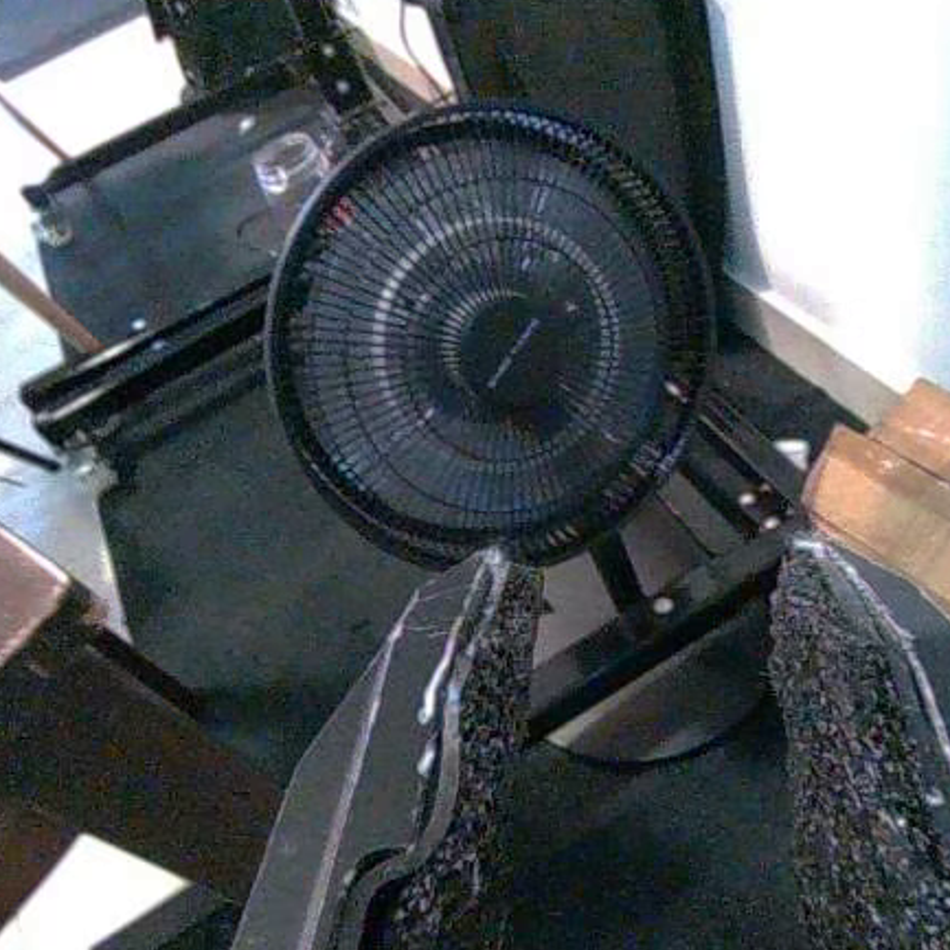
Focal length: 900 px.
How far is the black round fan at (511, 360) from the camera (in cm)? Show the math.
Real size ≈ 33.2 cm
Edge pixels: (333, 173), (642, 499)
Size in pixels = √((642 - 333)² + (499 - 173)²) = 449 px
Depth = focal length × real size / size in pixels = 900 × 33.2 / 449 = 66.5 cm
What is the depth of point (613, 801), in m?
0.881
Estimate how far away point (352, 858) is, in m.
0.066
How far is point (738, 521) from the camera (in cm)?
92.6
